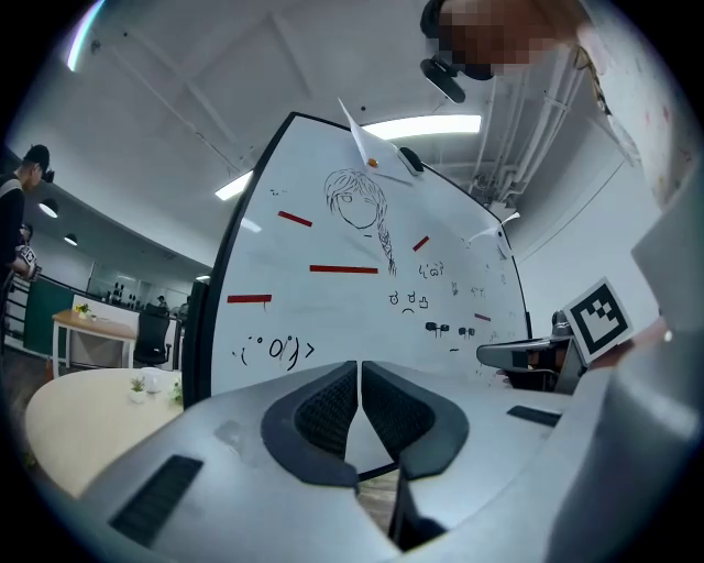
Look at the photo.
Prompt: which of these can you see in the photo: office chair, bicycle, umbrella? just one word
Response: chair

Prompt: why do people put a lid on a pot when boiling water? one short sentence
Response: it keeps the heat in so the water boils faster.

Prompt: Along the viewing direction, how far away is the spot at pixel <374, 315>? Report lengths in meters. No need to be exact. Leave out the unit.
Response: 0.29

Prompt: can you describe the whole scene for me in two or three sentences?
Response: a gripper is in front of a big whiteboard with a face with a long braid, some doodled emoticons and red strips on it. to the left there's a pale table with small plants, a dark office chair and someone in a black cap. the room looks like an office or lab with bright ceiling lights.

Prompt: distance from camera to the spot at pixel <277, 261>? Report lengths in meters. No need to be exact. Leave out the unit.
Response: 0.25

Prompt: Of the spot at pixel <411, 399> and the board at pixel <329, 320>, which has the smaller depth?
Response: spot at pixel <411, 399>

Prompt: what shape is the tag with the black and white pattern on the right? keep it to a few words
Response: it's a square

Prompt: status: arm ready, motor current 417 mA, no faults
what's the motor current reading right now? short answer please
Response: 417 mA

